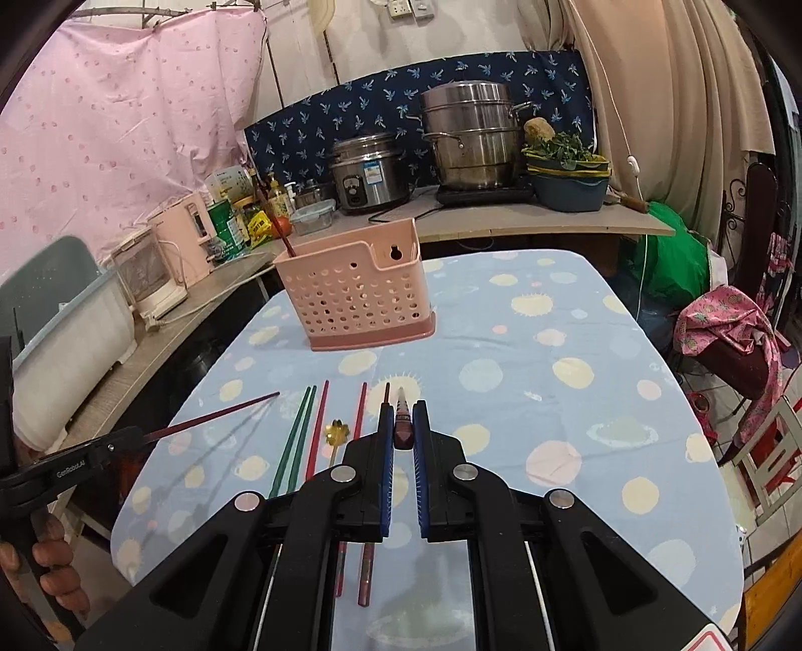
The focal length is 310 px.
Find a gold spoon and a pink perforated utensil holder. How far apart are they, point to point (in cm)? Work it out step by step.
Gold spoon: at (338, 432), depth ≈ 30.2 cm
Pink perforated utensil holder: at (358, 295), depth ≈ 38.1 cm
Gap across the image ≈ 14.9 cm
Depth gap = 38.1 − 30.2 = 7.9 cm
Distance = √(gap across the image² + depth gap²) = √(14.9² + 7.9²) = 16.9 cm
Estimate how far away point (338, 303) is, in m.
0.392
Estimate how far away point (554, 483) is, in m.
0.208
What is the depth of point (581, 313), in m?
0.373
